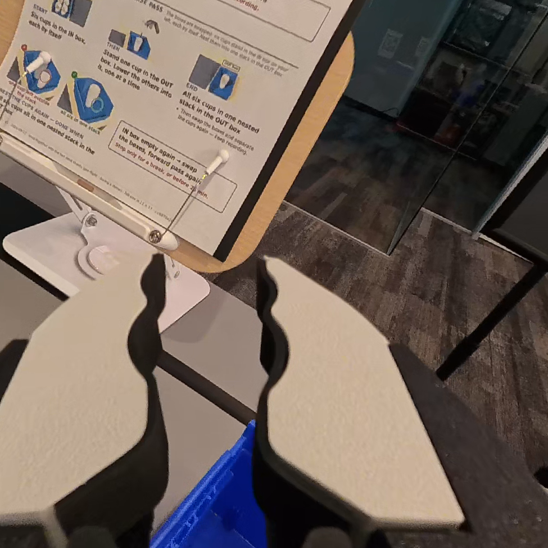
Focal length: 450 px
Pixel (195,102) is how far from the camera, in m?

0.389 meters

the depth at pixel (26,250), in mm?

502 millimeters

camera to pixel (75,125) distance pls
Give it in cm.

40.8 centimeters

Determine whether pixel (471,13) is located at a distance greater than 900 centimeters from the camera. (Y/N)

N

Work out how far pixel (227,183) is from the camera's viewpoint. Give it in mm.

388 millimeters

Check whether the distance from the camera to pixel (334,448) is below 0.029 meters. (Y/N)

N

